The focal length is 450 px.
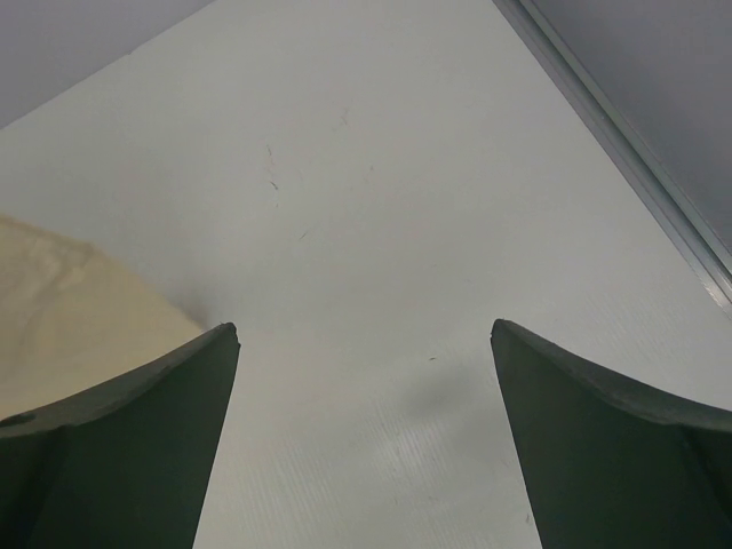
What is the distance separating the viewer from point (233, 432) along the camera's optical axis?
40.7 centimetres

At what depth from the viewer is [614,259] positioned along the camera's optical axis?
0.37m

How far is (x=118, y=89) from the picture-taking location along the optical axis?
0.56m

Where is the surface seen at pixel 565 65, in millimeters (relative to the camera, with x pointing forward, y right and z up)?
(440, 197, 214)

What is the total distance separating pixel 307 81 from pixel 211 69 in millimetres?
132

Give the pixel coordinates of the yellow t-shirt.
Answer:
[57, 302]

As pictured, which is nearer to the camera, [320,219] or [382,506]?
[382,506]

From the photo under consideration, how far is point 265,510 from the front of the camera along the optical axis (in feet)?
1.26

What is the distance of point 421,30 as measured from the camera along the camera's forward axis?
471 millimetres

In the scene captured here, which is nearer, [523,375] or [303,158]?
[523,375]

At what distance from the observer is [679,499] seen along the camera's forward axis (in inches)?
2.43

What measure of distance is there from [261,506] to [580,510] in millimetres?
357

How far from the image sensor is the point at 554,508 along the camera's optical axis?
0.338 ft

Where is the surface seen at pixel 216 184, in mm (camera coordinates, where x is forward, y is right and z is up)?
(483, -163, 104)

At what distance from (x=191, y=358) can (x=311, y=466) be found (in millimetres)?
306

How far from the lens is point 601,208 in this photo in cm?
38.0

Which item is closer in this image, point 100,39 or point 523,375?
point 523,375

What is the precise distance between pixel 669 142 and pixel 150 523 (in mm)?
474
